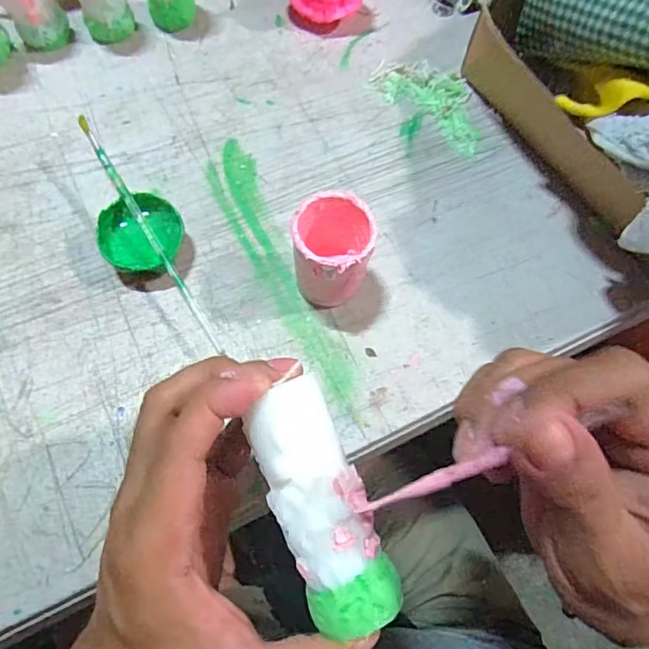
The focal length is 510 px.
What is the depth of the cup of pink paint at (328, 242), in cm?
32.3
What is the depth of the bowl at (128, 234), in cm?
34.4
